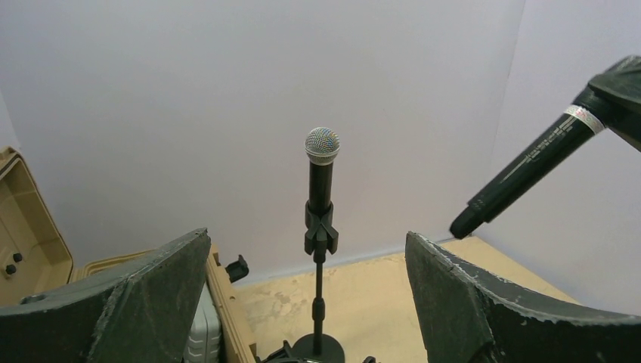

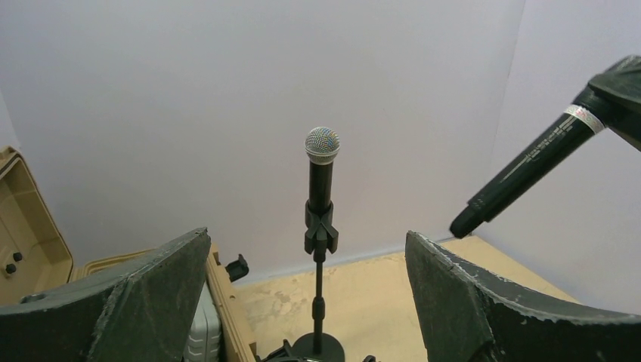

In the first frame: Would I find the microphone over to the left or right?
right

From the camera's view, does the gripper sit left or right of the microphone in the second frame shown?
left

